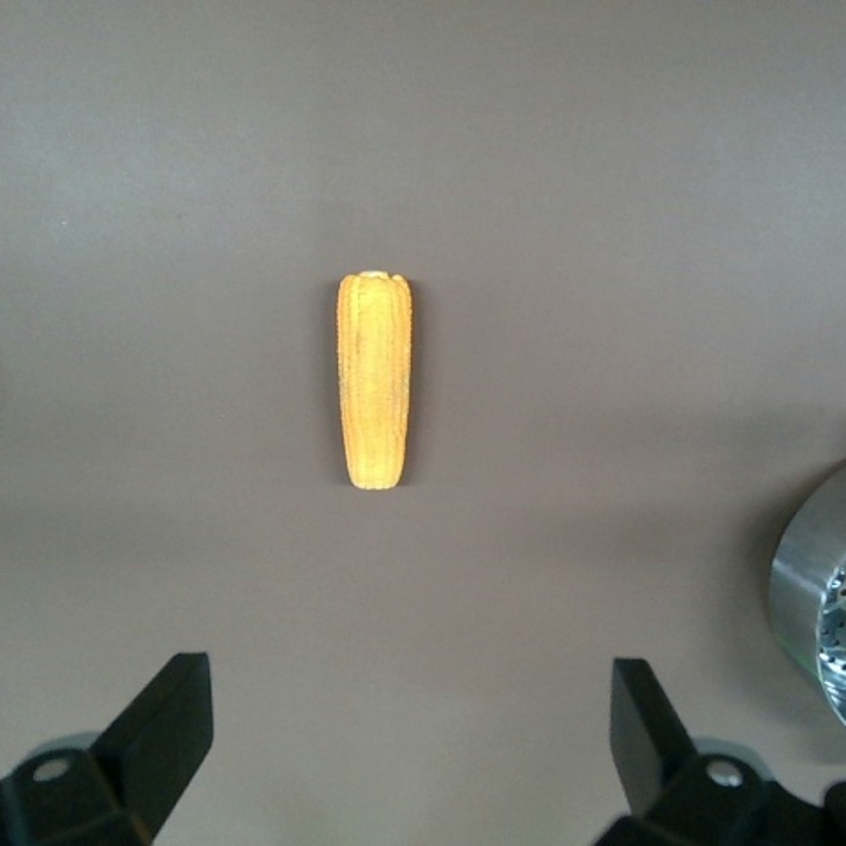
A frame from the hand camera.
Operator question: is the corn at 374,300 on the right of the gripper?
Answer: No
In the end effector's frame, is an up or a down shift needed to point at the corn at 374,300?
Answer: up
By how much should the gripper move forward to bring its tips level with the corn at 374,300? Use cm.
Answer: 31.1
